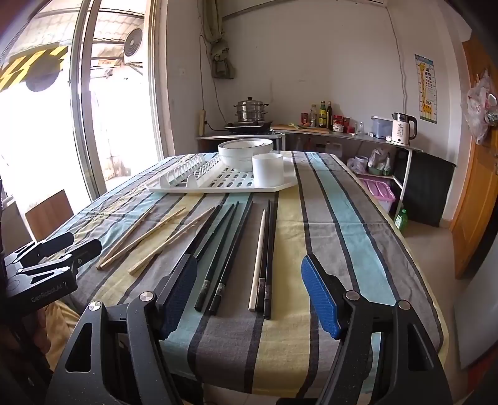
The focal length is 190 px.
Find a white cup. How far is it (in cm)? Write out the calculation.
Position in the image: (267, 165)
Opposite edges: (253, 171), (283, 169)
Size in the image = √((283 - 253)² + (171 - 169)²) = 30 px
Actual size ≈ 6.4 cm
Depth = focal length · actual size / size in the image = 190 · 6.4 / 30 = 40.5 cm
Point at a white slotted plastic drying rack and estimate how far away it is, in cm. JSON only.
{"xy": [213, 176], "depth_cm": 50.2}
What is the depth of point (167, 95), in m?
1.147
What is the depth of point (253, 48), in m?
1.397
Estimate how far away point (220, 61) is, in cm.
147.1
